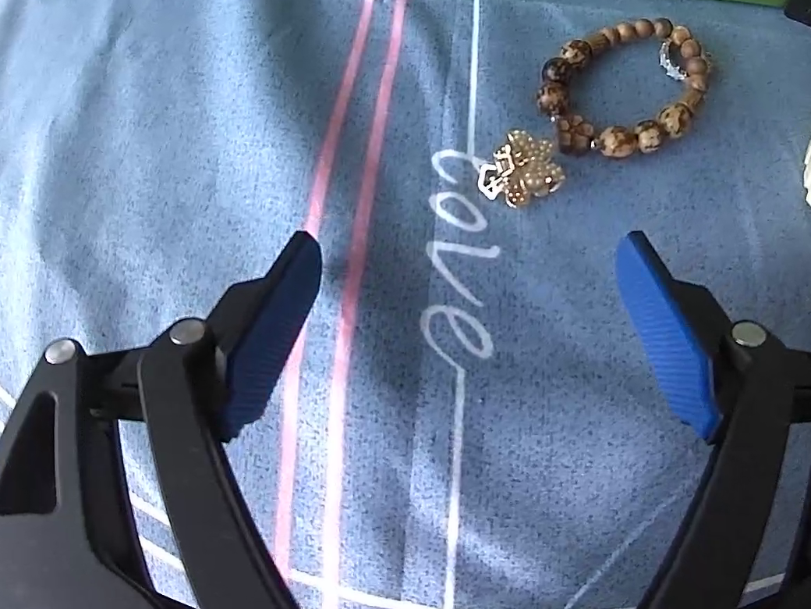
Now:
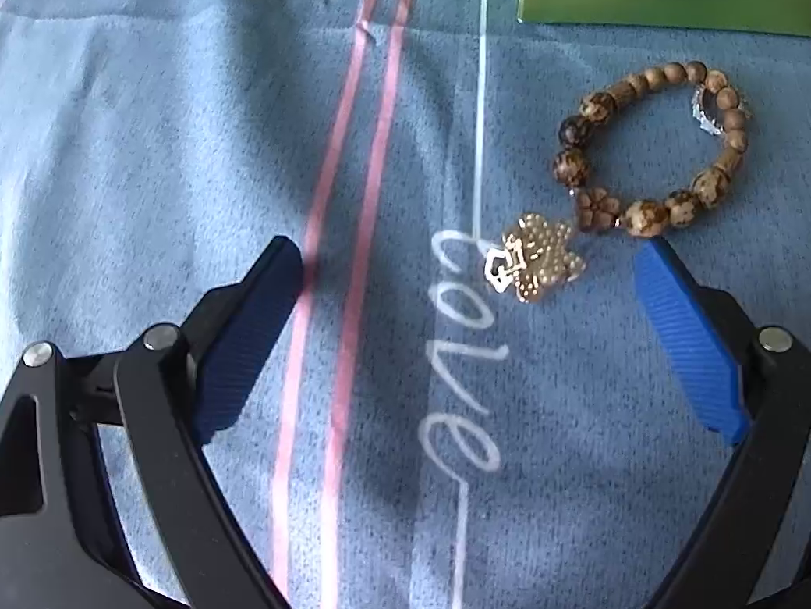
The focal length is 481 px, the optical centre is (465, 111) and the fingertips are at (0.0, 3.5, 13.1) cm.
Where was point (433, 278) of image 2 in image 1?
[433, 189]
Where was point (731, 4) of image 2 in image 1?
out of view
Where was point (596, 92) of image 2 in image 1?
[574, 39]
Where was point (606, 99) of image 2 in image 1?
[582, 45]
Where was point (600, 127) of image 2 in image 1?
[577, 69]
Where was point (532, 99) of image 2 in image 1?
[519, 47]
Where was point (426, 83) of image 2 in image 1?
[428, 33]
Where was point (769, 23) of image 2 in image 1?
out of view
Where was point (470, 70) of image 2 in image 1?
[466, 23]
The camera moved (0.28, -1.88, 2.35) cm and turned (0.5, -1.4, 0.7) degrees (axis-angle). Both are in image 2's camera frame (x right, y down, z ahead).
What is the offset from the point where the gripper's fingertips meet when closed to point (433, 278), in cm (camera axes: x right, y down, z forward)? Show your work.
Match in image 1: (433, 189)
Lens distortion: too large to triangulate
Depth: about 12.0 cm
Right of the camera: about -0.8 cm
Down from the camera: about 4.4 cm
From the fingertips = (right, down, depth) - fingertips = (-0.8, 4.4, 12.0) - (0.0, 3.5, 13.1) = (-0.8, 0.9, -1.1) cm
Is that point where the fingertips would close? yes
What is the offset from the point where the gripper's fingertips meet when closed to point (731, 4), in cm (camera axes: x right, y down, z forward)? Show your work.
Match in image 1: out of view, so can't triangulate
Depth: about 15.8 cm
Right of the camera: about 10.0 cm
Down from the camera: about -4.0 cm
From the fingertips = (right, down, depth) - fingertips = (10.0, -4.0, 15.8) - (0.0, 3.5, 13.1) = (10.0, -7.5, 2.7) cm
Is that point where the fingertips would close? no
